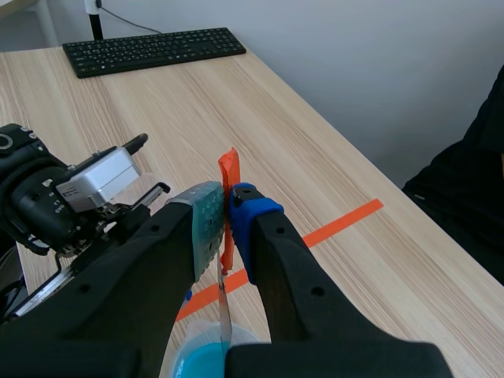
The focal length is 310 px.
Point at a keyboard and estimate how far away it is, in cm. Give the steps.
Position in the image: (153, 49)
Edges: (69, 61), (239, 42)
Span in pixels = √((239 − 69)² + (61 − 42)²) = 171 px
Physical span ≈ 40.8 cm
Depth = focal length × physical span / span in pixels = 310 × 40.8 / 171 = 74.0 cm
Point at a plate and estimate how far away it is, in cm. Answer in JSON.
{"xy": [201, 362], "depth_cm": 32.6}
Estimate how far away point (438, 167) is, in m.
0.826
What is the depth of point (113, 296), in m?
0.063
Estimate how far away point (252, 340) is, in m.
0.370
